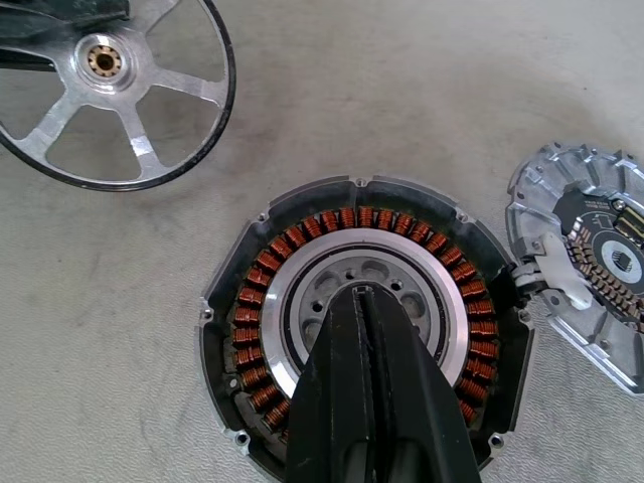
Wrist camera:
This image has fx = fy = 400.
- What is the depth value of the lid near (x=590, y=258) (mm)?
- 128 mm.
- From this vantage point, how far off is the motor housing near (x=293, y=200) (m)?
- 0.132 m.
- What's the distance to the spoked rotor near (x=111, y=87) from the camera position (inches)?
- 5.1 in.
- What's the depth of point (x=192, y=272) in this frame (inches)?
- 6.0 in.
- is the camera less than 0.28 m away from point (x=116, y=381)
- Yep.
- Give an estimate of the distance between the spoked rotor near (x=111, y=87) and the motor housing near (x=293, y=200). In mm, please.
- 70 mm.
